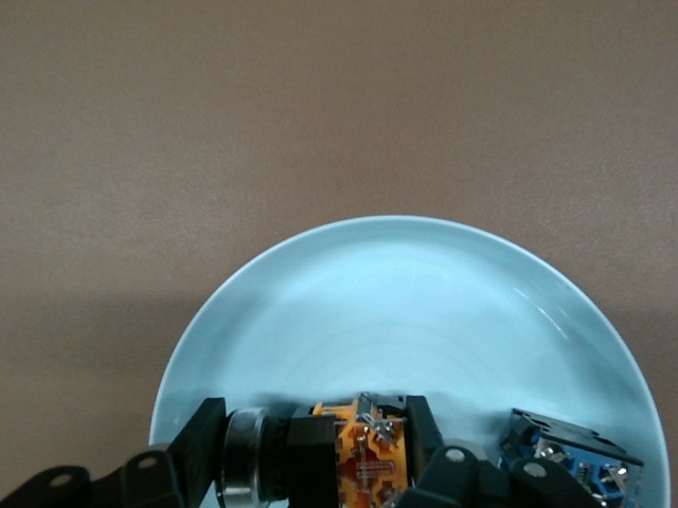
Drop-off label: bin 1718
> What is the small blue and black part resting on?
The light blue plate.
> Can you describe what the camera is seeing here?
A light blue round plate sits on a plain brown surface. Near the bottom of the view, a small orange part with a clear casing is between the black gripper fingers, along with a silver and black round part. A small blue and black part lies on the right side of the plate.
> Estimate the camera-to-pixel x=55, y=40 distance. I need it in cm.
About 18.8 centimetres.
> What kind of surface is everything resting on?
It is a plain, smooth brown surface.
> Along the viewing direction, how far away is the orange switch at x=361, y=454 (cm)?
About 14.0 centimetres.
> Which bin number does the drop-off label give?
The label gives bin 1718.
